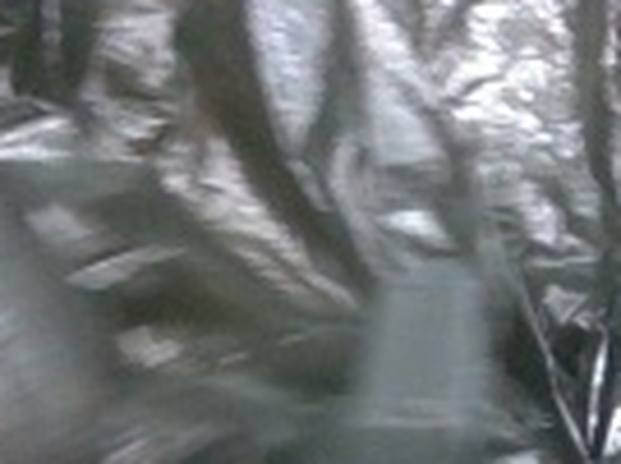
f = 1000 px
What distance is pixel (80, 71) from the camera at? about 0.16 m
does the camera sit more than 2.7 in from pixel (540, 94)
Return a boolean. true
